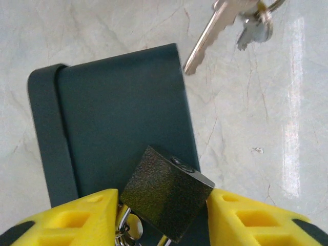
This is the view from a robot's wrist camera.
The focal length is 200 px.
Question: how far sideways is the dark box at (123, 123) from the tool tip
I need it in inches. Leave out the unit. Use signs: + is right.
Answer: -0.7

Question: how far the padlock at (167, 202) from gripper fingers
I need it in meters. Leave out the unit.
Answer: 0.012

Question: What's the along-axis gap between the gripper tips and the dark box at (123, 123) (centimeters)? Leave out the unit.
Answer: 1.9

